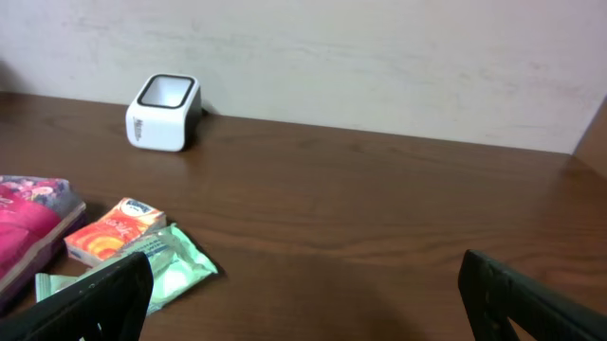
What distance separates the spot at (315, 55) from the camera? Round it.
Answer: Roughly 21in.
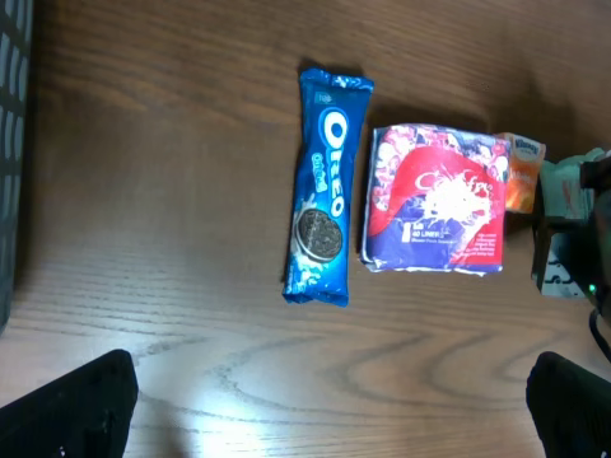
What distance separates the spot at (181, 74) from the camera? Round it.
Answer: Roughly 13in.
